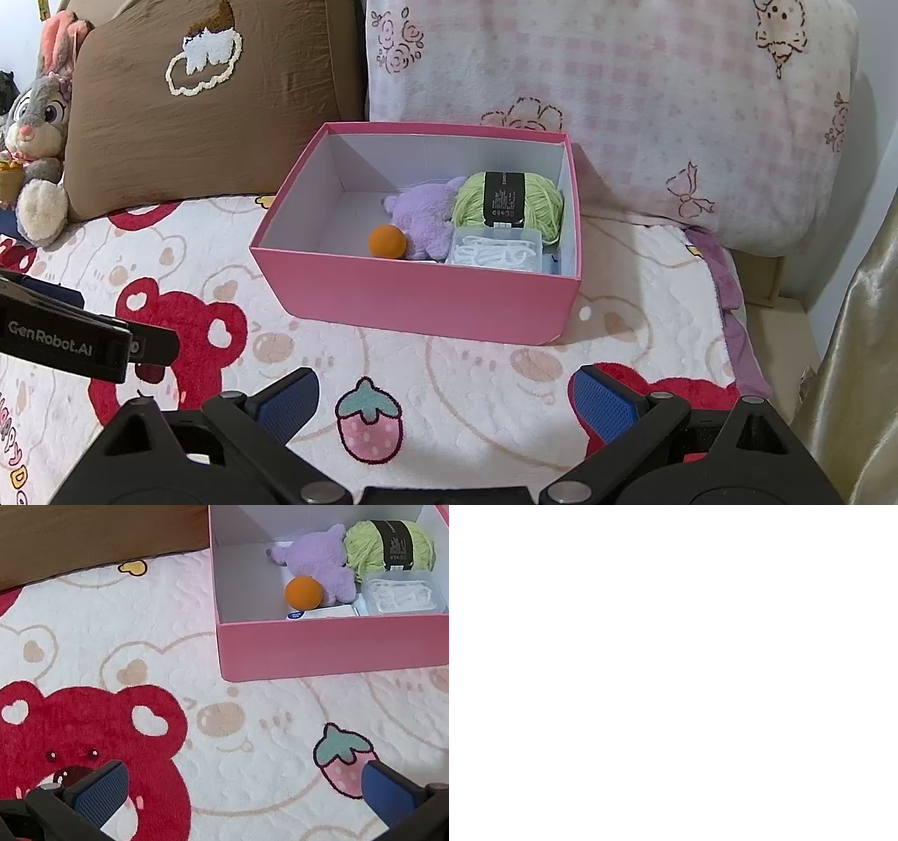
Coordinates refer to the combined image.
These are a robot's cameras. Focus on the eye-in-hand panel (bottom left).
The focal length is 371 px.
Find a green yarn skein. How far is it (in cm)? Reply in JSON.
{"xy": [388, 544], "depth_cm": 38.7}
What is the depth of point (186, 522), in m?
0.418
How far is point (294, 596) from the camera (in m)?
0.392
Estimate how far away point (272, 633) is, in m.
0.301
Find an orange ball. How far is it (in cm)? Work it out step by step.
Pixel: (303, 592)
Edges: (284, 593), (323, 593)
Apparent size = 323 - 284 = 39 px
Real size: about 4.3 cm
Depth = focal length * real size / apparent size = 371 * 4.3 / 39 = 40.9 cm
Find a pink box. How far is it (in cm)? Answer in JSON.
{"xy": [351, 646], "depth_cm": 33.2}
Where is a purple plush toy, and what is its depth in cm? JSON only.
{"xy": [312, 564], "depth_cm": 41.4}
